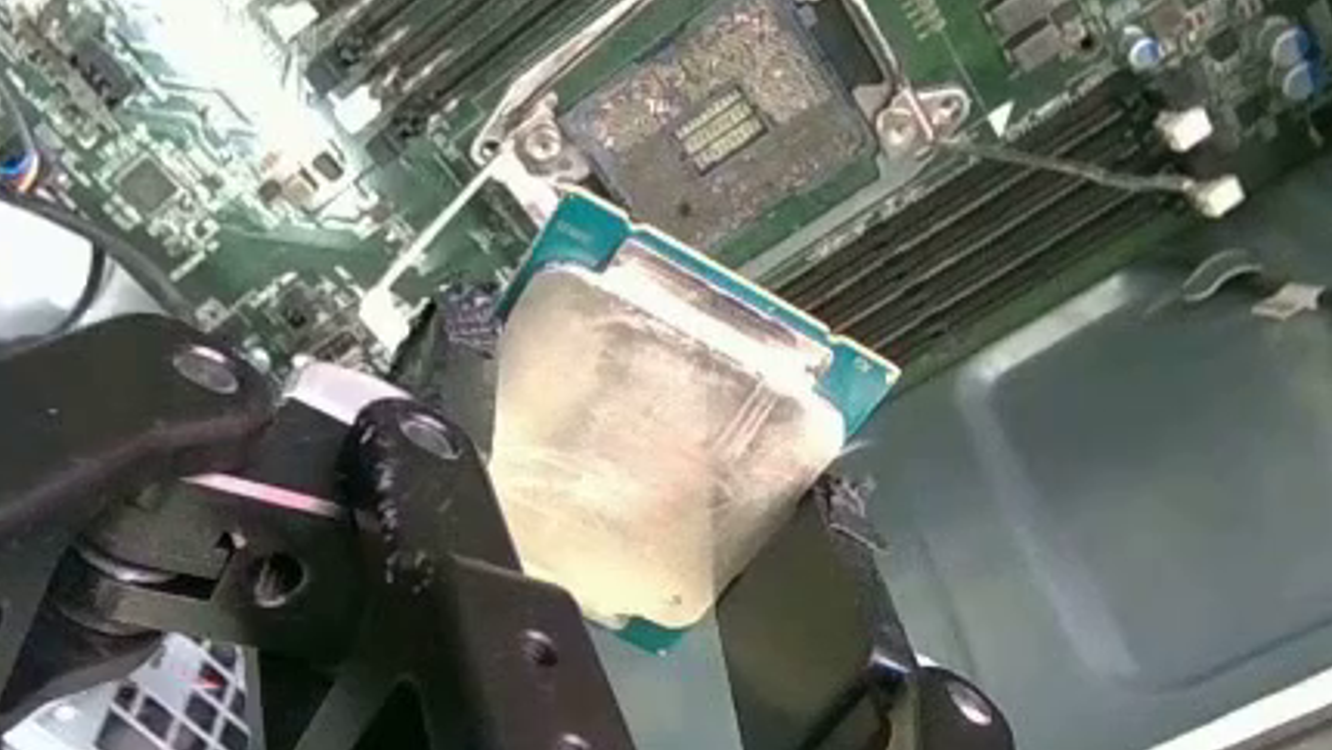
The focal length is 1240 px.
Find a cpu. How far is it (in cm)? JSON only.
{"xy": [667, 454], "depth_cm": 14.5}
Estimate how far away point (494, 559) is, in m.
0.100
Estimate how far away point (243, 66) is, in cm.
28.7
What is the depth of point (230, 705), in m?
0.366
